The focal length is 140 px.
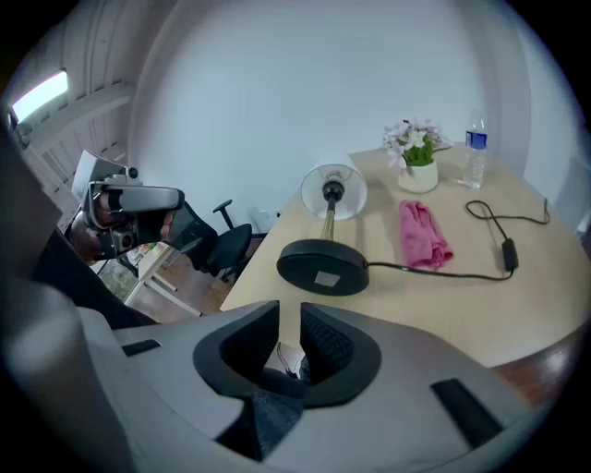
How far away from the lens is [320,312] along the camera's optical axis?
8.6 cm

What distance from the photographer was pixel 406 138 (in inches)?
9.50

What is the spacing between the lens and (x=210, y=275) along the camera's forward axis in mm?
1712

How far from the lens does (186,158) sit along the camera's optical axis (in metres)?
1.33

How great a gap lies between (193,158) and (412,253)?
195.3 centimetres

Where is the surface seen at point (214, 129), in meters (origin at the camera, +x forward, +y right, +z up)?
(0.982, -0.687, 0.939)

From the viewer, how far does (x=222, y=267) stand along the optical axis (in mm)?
1044

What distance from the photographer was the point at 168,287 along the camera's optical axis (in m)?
1.93

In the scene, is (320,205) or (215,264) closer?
(320,205)

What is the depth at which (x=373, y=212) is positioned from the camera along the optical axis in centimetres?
33.9

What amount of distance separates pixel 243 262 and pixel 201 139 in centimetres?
135.9

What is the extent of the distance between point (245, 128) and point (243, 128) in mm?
18

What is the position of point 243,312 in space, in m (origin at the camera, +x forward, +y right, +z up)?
(0.077, -0.030, -0.049)

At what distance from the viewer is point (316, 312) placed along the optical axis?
0.287 ft

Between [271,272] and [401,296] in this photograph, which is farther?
[271,272]

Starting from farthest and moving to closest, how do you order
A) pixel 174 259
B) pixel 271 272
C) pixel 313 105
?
pixel 174 259
pixel 313 105
pixel 271 272

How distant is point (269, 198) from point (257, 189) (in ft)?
0.48
